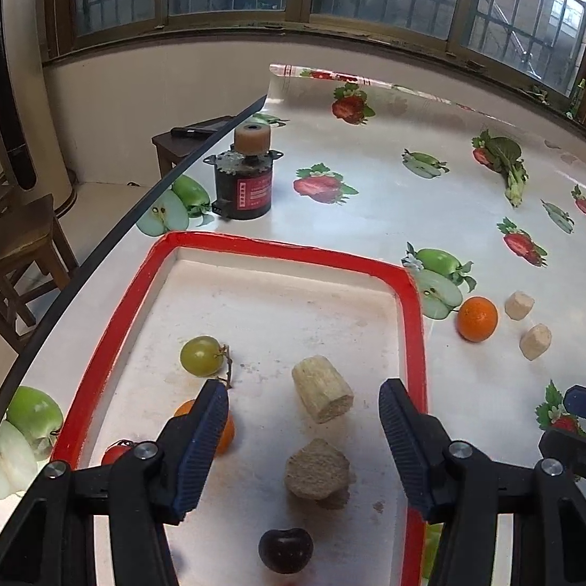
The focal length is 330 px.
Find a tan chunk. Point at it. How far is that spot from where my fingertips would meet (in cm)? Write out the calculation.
Where the fingertips would meet: pixel (301, 387), depth ≈ 13.1 cm
Tan chunk: pixel (326, 395), depth ≈ 18.4 cm
Ahead = object depth − fingertip depth = 18.4 − 13.1 = 5.3 cm
Right of the fingertips ≈ 1.4 cm
Down from the fingertips ≈ 1.9 cm
Straight-line distance = √(ahead² + right² + down²) = √(5.3² + 1.4² + 1.9²) = 5.8 cm
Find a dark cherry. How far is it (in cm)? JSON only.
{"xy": [285, 549], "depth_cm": 12.9}
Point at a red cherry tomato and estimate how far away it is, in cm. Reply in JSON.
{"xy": [112, 449], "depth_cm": 14.8}
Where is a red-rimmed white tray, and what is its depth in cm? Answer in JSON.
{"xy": [282, 304], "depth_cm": 25.3}
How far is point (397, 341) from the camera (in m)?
0.243
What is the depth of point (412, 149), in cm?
48.6
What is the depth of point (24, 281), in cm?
111.9
